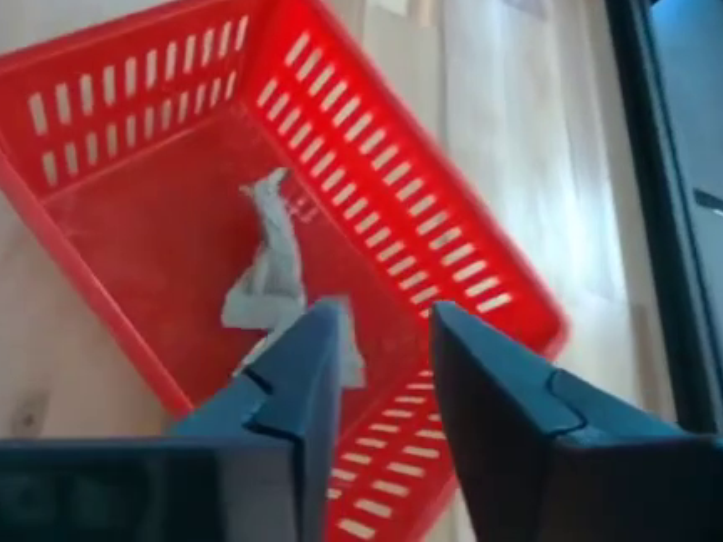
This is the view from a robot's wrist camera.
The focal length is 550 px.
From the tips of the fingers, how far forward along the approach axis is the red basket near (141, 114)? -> around 8.2 cm
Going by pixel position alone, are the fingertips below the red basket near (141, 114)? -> yes
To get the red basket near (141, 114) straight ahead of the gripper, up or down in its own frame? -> up
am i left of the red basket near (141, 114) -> no
